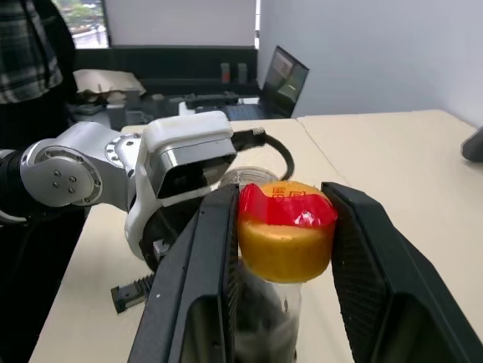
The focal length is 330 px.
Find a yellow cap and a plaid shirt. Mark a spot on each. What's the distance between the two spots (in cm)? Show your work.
Yellow cap: pixel (285, 230), depth ~ 8.0 cm
Plaid shirt: pixel (22, 37), depth ~ 64.4 cm
Gap in the image plane ~ 52.0 cm
Depth gap = 64.4 - 8.0 = 56.4 cm
Total distance = sqrt(gap in the image plane**2 + depth gap**2) = sqrt(52.0**2 + 56.4**2) = 76.7 cm
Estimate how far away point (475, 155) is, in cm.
56.4
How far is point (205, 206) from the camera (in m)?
0.08
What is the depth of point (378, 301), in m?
0.06
